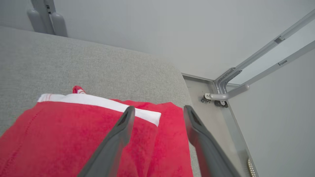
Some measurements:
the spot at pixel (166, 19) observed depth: 48.9 cm
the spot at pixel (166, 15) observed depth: 47.4 cm
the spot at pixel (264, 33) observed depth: 58.0 cm
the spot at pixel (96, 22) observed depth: 47.0 cm
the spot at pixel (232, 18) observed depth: 50.7 cm
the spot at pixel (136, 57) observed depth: 30.9 cm
